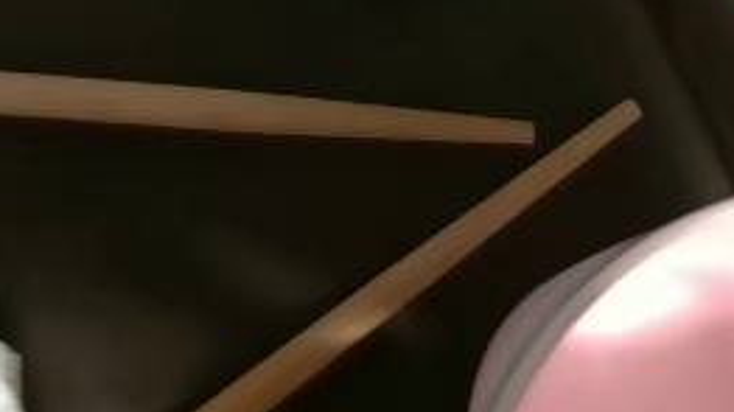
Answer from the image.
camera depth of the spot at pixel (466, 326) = 16.6 cm.
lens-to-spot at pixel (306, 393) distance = 16.7 cm.
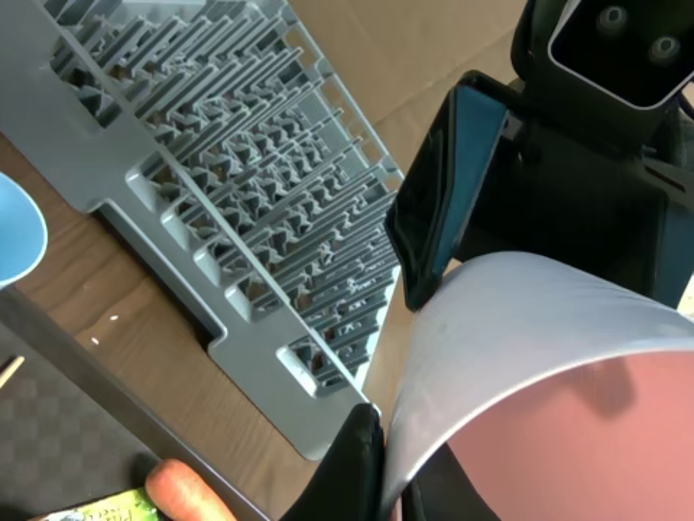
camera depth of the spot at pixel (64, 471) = 30.8 cm.
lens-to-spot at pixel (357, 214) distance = 73.7 cm.
